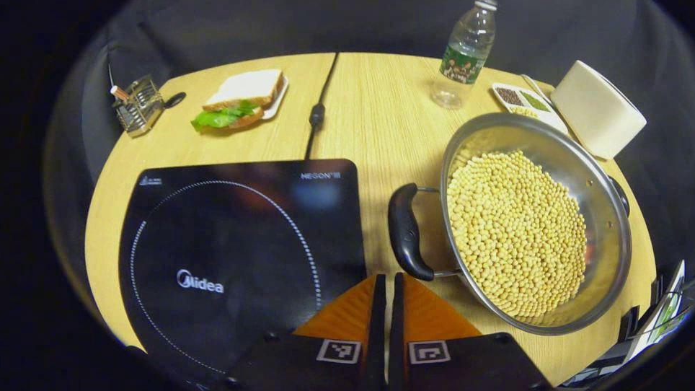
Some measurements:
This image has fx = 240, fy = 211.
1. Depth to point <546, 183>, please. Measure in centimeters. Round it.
21
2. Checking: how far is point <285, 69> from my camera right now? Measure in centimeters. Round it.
37
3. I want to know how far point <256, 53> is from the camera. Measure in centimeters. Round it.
42
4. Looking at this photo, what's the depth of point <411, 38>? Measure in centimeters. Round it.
39
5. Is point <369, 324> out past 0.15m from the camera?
No.
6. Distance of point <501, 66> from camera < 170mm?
No.
